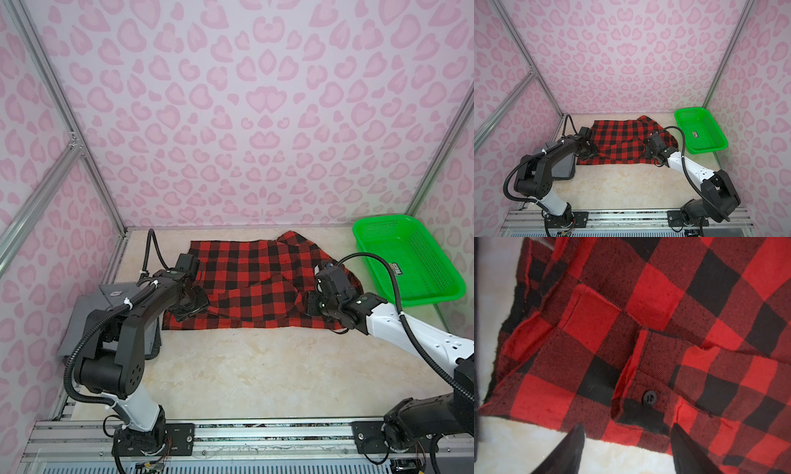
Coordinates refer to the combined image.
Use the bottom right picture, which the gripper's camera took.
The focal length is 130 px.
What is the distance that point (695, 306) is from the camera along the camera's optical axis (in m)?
0.12

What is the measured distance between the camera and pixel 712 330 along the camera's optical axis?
0.426ft

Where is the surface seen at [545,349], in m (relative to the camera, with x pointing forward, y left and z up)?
(0.095, 0.065, 0.005)

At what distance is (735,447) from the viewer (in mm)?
163

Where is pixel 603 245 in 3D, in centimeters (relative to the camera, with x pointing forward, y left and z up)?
(9.6, 2.1, 7.5)

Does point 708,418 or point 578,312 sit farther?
point 708,418

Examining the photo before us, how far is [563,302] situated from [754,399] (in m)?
0.21

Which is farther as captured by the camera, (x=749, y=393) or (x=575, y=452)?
(x=749, y=393)

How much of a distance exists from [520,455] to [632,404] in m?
0.14

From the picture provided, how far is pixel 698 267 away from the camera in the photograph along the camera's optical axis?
0.376 feet

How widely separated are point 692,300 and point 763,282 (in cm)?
7.2

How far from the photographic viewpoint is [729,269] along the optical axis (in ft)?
0.39

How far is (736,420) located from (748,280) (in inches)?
5.35

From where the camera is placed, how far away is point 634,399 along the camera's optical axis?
0.321 ft

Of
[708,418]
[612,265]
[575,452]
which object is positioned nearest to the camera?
[575,452]

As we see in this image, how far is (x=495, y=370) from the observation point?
106 mm

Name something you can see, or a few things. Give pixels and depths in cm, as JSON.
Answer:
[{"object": "black button", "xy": [650, 398], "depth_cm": 10.4}]

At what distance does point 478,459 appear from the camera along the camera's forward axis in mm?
126
